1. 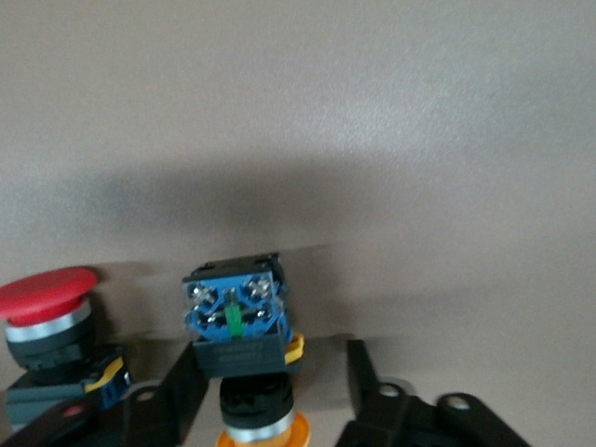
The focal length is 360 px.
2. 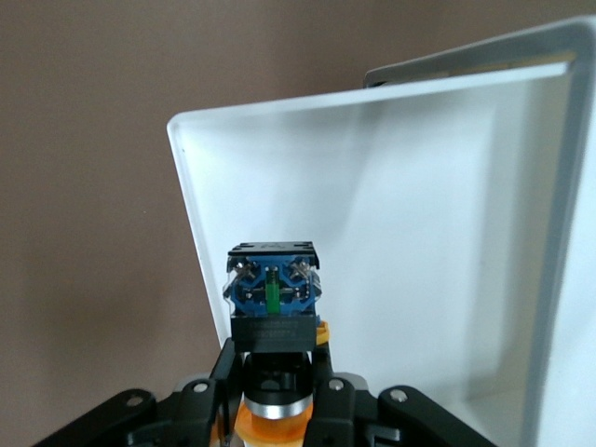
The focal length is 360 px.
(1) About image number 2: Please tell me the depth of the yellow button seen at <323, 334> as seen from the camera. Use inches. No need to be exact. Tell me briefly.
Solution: About 6 inches.
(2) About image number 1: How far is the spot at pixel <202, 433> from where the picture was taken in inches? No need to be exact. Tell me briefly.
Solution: 7 inches or so.
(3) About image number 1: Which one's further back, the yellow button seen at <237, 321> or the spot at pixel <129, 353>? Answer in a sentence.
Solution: I'd go with the spot at pixel <129, 353>.
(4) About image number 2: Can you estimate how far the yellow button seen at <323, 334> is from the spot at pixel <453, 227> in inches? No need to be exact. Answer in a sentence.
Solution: I get 6 inches.
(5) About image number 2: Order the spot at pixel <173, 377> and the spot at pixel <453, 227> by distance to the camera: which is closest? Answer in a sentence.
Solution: The closer one is the spot at pixel <453, 227>.
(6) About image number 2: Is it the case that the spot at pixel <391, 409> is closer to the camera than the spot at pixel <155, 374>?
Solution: yes
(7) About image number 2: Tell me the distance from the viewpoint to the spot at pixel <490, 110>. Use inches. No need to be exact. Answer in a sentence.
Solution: I'd estimate 8 inches.
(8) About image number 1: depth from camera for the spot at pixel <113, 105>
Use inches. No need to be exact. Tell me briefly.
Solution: Looks like 6 inches.
